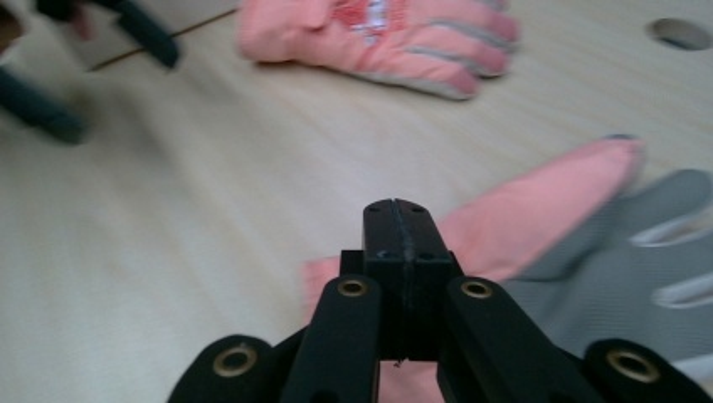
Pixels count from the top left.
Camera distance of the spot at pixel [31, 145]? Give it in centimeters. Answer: 26.1 centimeters
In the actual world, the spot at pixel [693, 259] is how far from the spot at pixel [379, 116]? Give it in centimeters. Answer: 19.1 centimeters
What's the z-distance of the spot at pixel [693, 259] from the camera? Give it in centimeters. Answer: 17.1 centimeters
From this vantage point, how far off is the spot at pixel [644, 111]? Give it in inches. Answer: 10.0 inches
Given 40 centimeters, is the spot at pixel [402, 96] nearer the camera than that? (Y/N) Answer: Y
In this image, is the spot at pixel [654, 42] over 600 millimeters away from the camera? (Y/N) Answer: N
